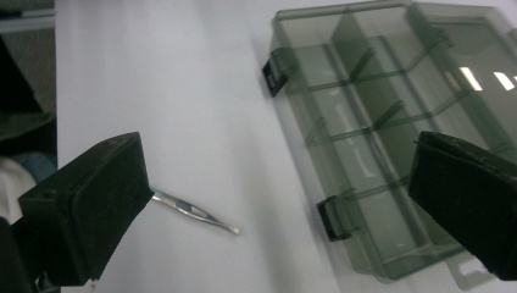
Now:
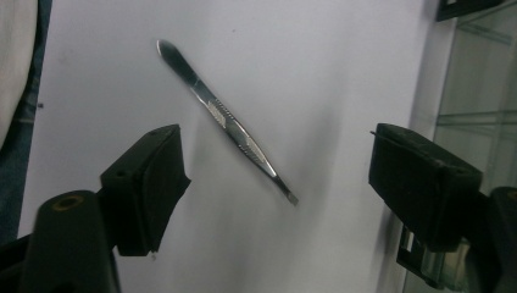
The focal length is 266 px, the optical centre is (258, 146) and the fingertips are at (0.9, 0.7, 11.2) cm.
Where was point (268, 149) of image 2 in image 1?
[208, 208]
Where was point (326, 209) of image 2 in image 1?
[265, 228]
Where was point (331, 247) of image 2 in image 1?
[281, 253]
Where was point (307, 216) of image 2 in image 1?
[252, 238]
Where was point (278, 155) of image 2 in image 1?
[217, 209]
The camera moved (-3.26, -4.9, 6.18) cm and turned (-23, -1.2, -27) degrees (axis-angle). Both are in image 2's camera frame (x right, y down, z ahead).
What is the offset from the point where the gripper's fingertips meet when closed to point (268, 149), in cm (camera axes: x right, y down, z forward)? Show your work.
Match in image 1: (208, 208)
Lens distortion: small
Corrected for the turn = (208, 208) rotated by (23, 1.2, 27) degrees = (216, 75)
Disparity in y = 75 - 149 = -74 px
Pixels from centre = 75 - 146 = -71 px
Depth = (focal length * move down - pixels from centre * move ahead) / disparity = (266 * (-4.9) - (-71) * 6.18) / (-74) = (-1303.4 - (-438.78)) / (-74) = -864.62 / (-74) = 11.7 cm
Right of the camera = (x - centre x) * depth / focal length = (268 - 258) * 11.7 / 266 = 0.4 cm
Down from the camera = (y - centre y) * depth / focal length = (149 - 146) * 11.7 / 266 = 0.1 cm
From the fingertips = (right, down, depth) - fingertips = (0.4, 0.1, 11.7) - (0.9, 0.7, 11.2) = (-0.5, -0.6, 0.5) cm
Between the fingers? maybe
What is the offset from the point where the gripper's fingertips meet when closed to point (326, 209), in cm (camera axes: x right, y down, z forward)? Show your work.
Match in image 1: (265, 228)
Lens distortion: small
Corrected for the turn = (265, 228) rotated by (23, 1.2, 27) degrees = (258, 118)
Disparity in y = 118 - 209 = -91 px
Pixels from centre = 118 - 146 = -28 px
Depth = (focal length * move down - pixels from centre * move ahead) / disparity = (266 * (-4.9) - (-28) * 6.18) / (-91) = (-1303.4 - (-173.04)) / (-91) = -1130.36 / (-91) = 12.4 cm
Right of the camera = (x - centre x) * depth / focal length = (326 - 258) * 12.4 / 266 = 3.2 cm
Down from the camera = (y - centre y) * depth / focal length = (209 - 146) * 12.4 / 266 = 2.9 cm
From the fingertips = (right, down, depth) - fingertips = (3.2, 2.9, 12.4) - (0.9, 0.7, 11.2) = (2.3, 2.2, 1.2) cm
Between the fingers? no
